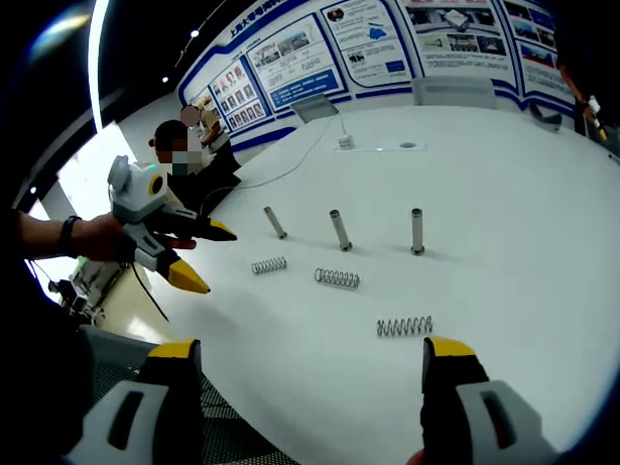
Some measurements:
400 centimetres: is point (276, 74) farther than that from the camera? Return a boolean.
false
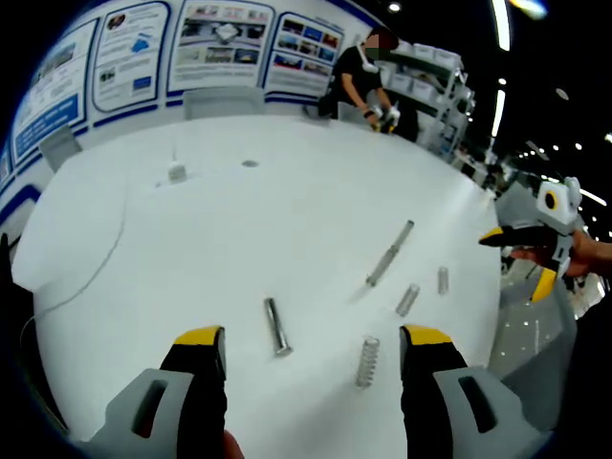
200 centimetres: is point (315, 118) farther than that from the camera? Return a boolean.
false
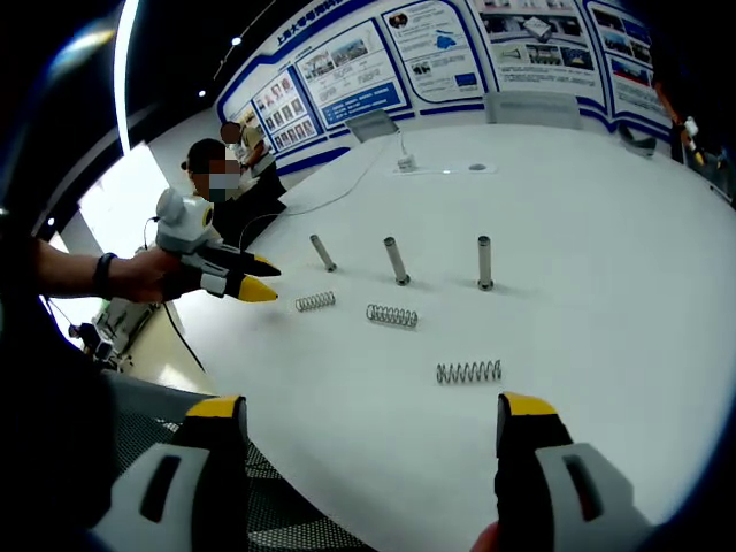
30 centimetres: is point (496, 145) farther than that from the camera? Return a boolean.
true
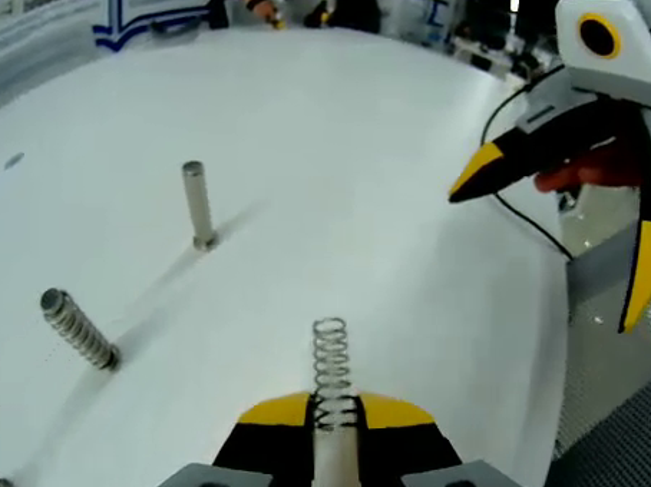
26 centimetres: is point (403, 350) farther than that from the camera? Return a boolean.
false
